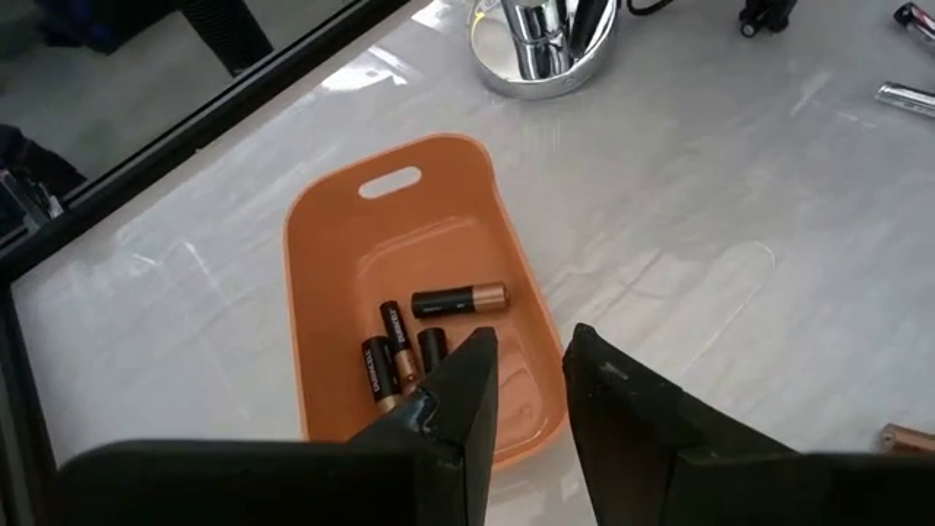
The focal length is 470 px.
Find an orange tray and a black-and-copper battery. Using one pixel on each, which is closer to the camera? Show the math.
Orange tray: at (424, 238), depth ~ 27.2 cm
Black-and-copper battery: at (475, 298), depth ~ 22.9 cm
Comparison: 22.9 < 27.2
Closer to the camera: black-and-copper battery
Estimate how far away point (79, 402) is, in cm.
27.8
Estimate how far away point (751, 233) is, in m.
0.237
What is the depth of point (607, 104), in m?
0.296
